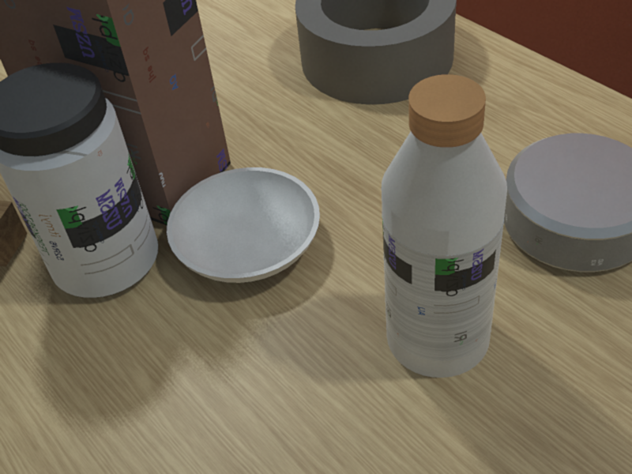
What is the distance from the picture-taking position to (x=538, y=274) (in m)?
0.464

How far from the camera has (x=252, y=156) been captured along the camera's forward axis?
21.74 inches

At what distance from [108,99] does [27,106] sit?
0.056m

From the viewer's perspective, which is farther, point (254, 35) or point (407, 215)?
point (254, 35)

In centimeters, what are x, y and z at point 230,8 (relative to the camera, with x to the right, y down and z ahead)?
(-7.0, -18.7, 68.0)

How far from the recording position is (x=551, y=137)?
19.21 inches

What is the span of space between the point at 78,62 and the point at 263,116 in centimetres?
16.6

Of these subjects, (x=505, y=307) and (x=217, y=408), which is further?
(x=505, y=307)

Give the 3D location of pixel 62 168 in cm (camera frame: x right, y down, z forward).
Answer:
(-12.3, -3.3, 40.3)

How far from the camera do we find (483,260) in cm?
36.5

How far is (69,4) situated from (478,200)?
0.224 m

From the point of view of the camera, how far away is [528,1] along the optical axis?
103.2 cm

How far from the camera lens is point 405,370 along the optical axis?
0.428m

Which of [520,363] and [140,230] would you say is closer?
[520,363]

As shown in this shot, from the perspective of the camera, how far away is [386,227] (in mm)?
369

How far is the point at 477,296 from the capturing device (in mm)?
382

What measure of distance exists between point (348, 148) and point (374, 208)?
59 mm
